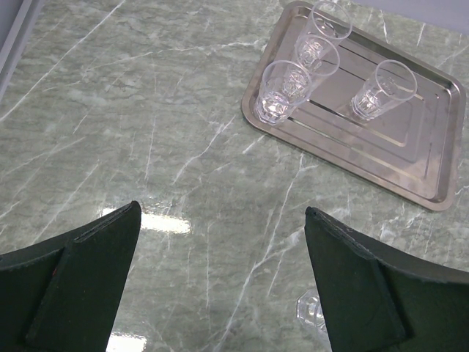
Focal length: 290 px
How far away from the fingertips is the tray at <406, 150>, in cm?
41.0

